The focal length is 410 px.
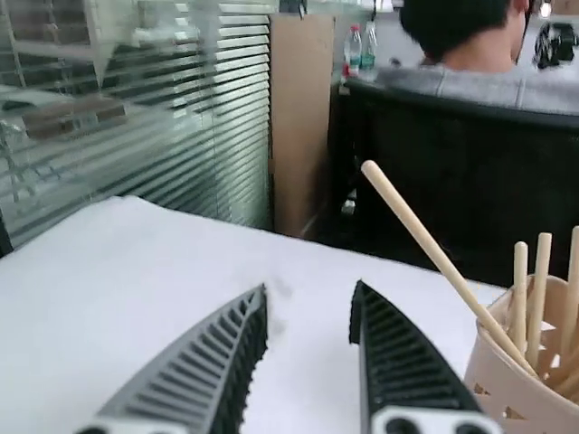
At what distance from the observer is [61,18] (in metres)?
0.56

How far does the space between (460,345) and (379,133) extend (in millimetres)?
429

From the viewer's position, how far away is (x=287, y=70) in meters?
1.03

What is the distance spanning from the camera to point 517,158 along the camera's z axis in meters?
0.60

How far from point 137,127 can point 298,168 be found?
1.715 feet

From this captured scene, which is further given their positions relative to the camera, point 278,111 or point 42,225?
point 278,111

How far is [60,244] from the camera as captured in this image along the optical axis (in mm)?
538

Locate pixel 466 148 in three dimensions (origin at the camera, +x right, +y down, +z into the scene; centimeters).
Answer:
(26.8, -10.6, 62.6)

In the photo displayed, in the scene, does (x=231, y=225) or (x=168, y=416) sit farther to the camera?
(x=231, y=225)

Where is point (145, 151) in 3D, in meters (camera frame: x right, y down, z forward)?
(-0.258, -0.118, 0.724)

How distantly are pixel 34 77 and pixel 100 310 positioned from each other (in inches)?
13.24

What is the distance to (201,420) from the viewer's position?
0.260 feet

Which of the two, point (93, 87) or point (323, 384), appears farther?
point (93, 87)

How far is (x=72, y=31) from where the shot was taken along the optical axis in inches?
22.72

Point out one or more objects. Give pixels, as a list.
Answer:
- basket (529, 384)

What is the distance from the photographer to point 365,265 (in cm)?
47.7

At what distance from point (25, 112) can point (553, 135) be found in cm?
71.0

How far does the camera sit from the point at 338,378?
34.1 cm
